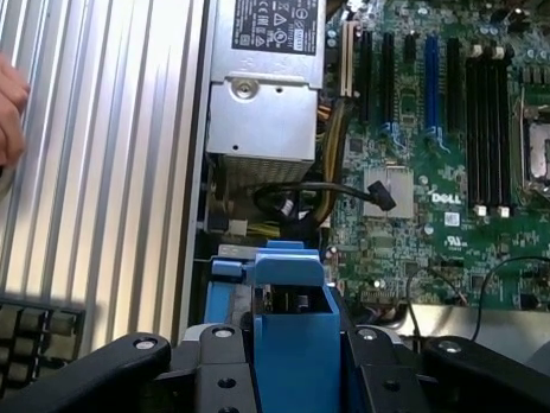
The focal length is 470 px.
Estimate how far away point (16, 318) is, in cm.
37.8
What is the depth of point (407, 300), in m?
0.40
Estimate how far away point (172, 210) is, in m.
0.43
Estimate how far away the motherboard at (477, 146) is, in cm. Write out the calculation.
Physical size ≈ 28.7 cm
Edge pixels: (477, 1), (477, 303)
Size in pixels = 303 − 1 = 302 px
Depth = focal length × physical size ÷ size in pixels = 470 × 28.7 ÷ 302 = 44.7 cm
